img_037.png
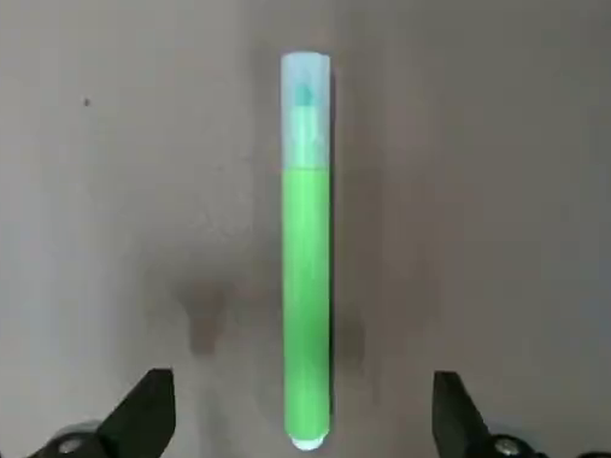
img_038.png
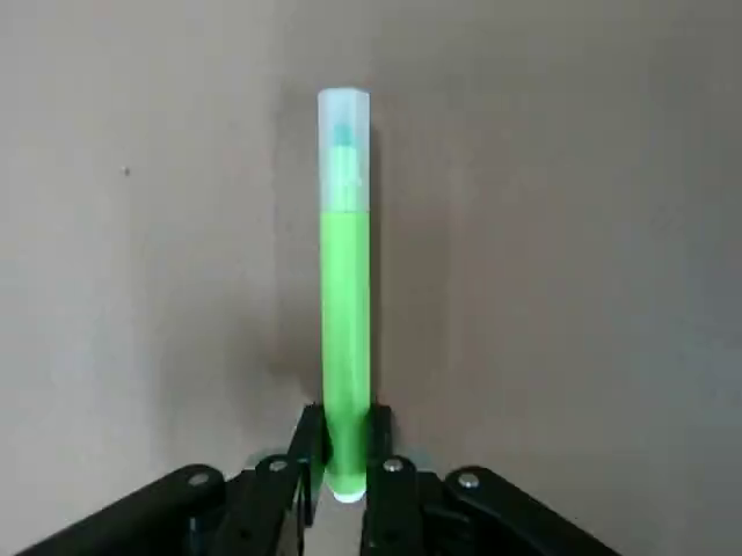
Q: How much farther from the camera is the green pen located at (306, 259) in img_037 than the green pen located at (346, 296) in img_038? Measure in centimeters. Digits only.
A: 2.2
